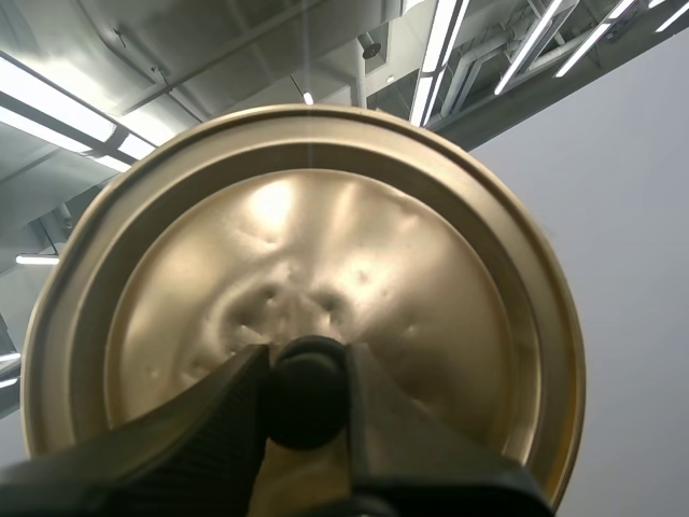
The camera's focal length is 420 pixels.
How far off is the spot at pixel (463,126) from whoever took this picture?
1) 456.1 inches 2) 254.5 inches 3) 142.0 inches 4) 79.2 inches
3)
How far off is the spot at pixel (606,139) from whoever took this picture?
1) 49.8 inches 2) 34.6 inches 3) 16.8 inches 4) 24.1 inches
3)
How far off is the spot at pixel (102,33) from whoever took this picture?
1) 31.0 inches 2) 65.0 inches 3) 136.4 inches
2)
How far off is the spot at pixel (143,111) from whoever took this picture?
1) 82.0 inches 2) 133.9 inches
1)
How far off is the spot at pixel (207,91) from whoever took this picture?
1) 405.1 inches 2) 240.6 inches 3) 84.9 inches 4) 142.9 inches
3)
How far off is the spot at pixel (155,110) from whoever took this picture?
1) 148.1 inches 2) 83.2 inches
2)
